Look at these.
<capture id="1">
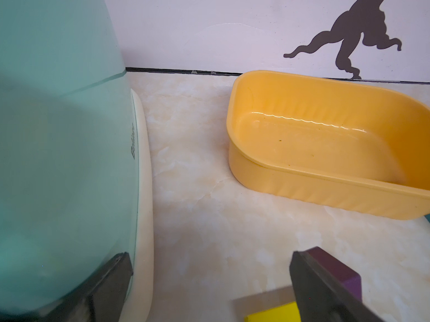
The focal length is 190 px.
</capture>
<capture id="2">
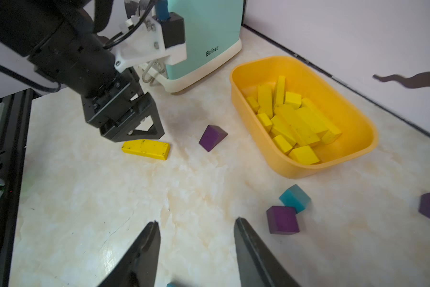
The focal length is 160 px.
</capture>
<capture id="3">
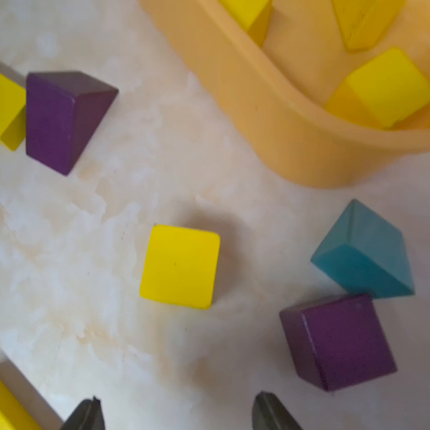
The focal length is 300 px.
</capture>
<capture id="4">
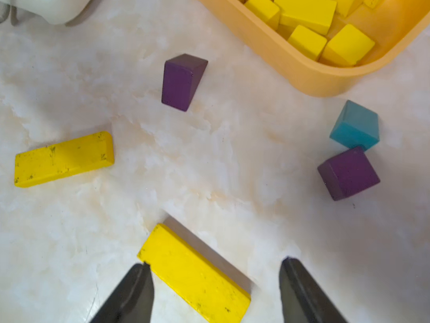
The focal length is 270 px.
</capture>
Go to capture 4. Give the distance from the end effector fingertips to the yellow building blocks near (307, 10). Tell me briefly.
I'd put it at 254 millimeters.
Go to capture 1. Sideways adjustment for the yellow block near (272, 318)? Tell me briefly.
Around 46 millimeters right.
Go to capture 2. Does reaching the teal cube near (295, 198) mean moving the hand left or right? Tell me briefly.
Right, that's it.
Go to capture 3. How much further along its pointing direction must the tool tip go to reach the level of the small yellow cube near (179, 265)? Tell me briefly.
That'd be 46 millimeters.
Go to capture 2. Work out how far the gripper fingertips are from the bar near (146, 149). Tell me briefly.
Around 236 millimeters to the bar near (146, 149).
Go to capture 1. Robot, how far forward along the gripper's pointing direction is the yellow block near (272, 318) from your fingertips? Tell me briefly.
9 millimeters in the pointing direction.
